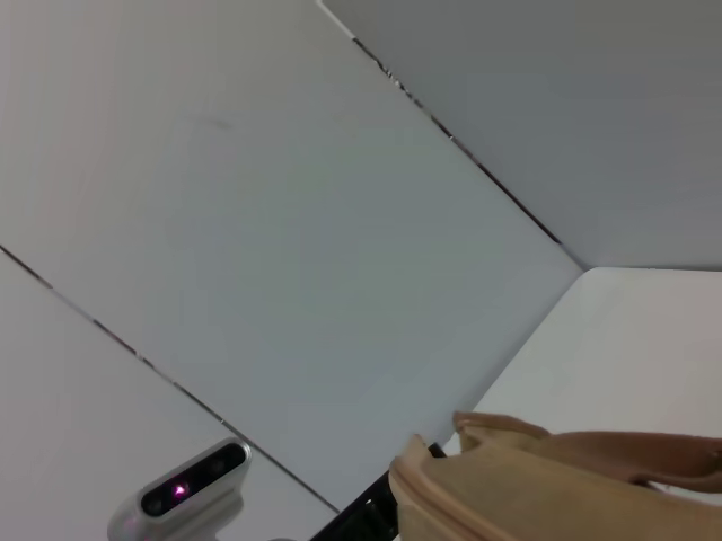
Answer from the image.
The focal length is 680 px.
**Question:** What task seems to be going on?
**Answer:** A robot seems to be handling a piece of tan fabric.

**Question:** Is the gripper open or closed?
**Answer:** Unclear, as the fabric hides its tips

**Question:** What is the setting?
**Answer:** It is a plain space with pale grey-white panels separated by thin dark seams.

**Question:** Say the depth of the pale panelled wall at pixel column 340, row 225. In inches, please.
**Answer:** 29.7

